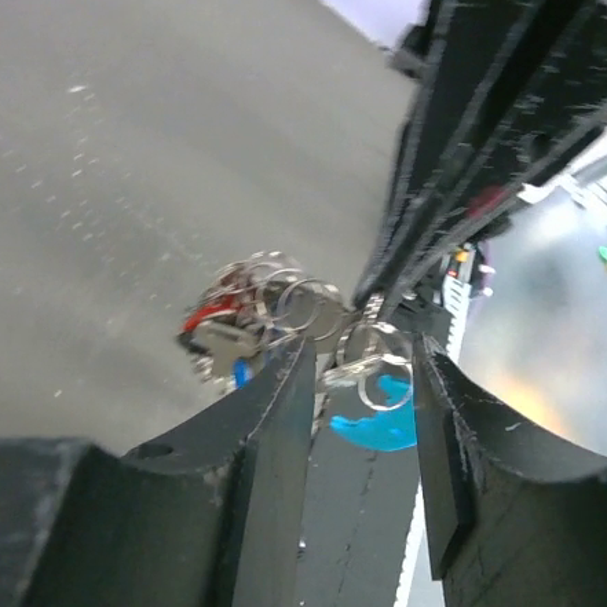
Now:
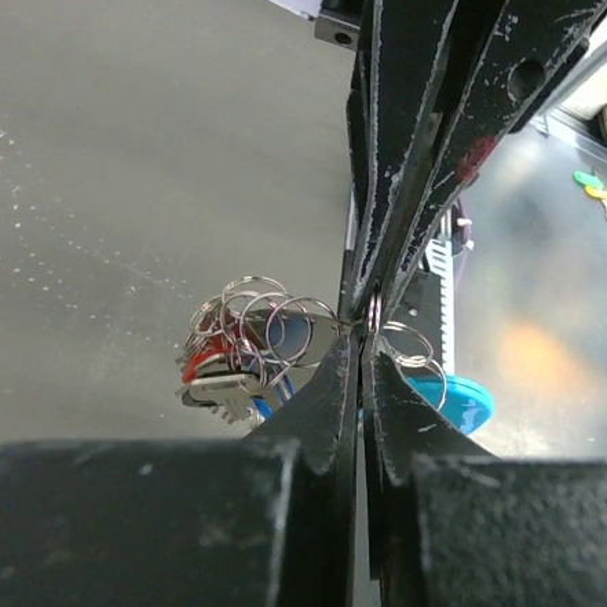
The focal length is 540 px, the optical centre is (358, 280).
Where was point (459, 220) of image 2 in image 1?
[481, 267]
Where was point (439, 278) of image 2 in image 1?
[451, 316]
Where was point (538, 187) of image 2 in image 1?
[564, 254]
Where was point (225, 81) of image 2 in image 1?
[293, 87]
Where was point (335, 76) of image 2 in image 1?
[393, 104]
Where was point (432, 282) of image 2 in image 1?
[444, 319]
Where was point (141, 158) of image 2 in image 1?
[200, 140]
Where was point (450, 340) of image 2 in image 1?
hidden
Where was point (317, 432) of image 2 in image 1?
on the gripper
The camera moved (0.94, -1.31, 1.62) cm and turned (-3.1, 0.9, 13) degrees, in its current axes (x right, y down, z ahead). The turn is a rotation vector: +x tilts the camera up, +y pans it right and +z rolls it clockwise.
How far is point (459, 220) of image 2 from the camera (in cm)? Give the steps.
In image 1: (481, 267)
Lens distortion: small
Corrected for the turn = (481, 267) rotated by (3.1, -0.9, -13) degrees = (463, 212)
Parallax in y = 212 - 220 = -8 px, too small to triangulate
Depth by eye ≈ 63.5 cm
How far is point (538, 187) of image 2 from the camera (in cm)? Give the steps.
In image 1: (564, 254)
Lens distortion: small
Corrected for the turn = (564, 254) rotated by (3.1, -0.9, -13) degrees = (541, 180)
Parallax in y = 180 - 187 = -7 px, too small to triangulate
Depth by eye ≈ 75.2 cm
